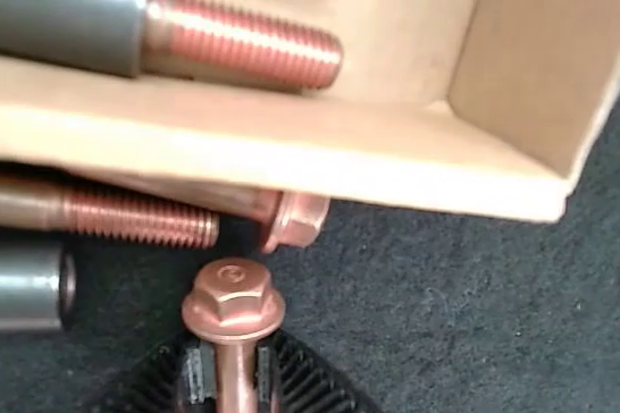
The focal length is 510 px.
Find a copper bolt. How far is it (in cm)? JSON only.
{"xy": [199, 31], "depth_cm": 9.2}
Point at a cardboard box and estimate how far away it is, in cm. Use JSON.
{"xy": [467, 107], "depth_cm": 11.3}
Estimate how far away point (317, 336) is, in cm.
15.0
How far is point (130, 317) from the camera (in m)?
0.136
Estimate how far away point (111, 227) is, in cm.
10.7
